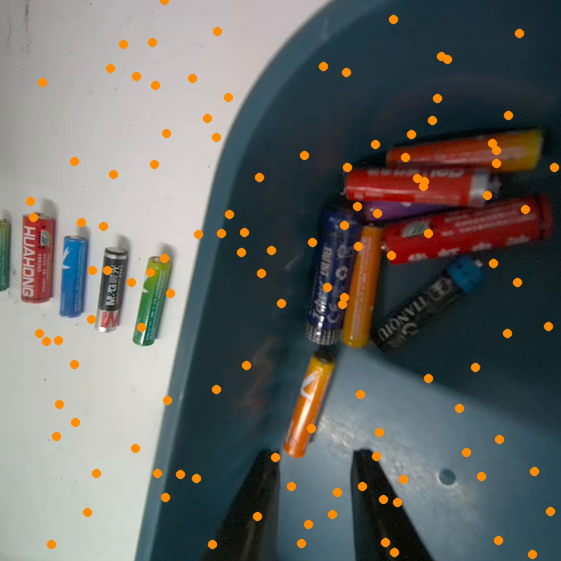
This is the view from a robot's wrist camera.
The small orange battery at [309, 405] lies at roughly 13.1 cm from the camera.
